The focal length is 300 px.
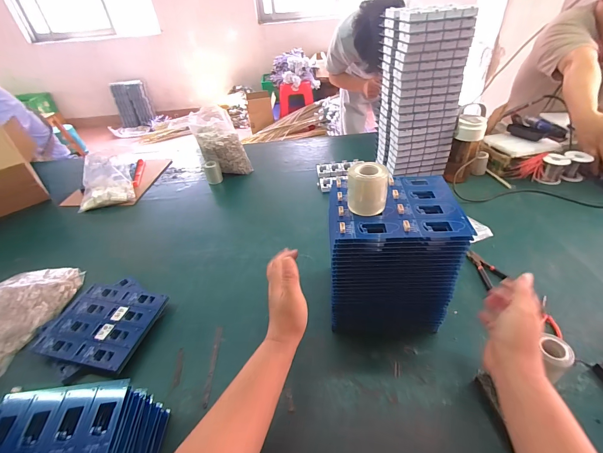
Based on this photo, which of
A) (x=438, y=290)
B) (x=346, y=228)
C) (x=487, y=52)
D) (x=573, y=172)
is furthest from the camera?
(x=487, y=52)

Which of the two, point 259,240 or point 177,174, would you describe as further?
point 177,174

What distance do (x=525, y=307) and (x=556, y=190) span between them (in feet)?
2.227

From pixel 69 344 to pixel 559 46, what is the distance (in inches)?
62.76

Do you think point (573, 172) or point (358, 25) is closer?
point (573, 172)

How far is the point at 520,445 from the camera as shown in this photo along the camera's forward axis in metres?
0.325

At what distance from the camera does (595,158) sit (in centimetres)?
86.1

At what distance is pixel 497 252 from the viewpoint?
692 mm

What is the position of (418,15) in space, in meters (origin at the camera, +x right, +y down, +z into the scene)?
(0.253, -0.458, 0.660)

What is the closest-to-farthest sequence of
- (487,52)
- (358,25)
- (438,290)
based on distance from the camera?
(438,290) → (358,25) → (487,52)

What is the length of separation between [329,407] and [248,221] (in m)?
0.562

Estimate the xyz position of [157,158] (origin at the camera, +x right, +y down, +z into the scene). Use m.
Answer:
(-0.586, -0.276, 1.236)

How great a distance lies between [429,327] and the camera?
21.16 inches

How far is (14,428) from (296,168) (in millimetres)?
893

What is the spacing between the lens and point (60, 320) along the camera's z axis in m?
0.609

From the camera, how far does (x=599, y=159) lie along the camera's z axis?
0.853 m

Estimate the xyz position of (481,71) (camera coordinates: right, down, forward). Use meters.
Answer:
(1.316, -1.134, 2.218)

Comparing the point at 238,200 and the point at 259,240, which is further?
the point at 238,200

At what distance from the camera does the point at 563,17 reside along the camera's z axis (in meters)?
1.063

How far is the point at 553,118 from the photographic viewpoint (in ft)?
4.128

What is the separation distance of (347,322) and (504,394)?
0.251 m

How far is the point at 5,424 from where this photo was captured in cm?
39.0

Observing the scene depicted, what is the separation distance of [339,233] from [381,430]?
290 millimetres
